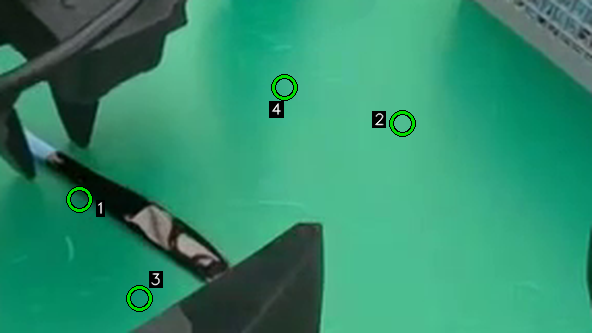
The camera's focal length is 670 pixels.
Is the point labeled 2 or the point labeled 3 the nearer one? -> point labeled 3
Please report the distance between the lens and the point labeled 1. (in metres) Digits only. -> 0.36
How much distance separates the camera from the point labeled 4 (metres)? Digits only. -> 0.42
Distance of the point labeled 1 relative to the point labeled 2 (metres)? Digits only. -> 0.19
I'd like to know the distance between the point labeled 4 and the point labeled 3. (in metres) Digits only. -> 0.16
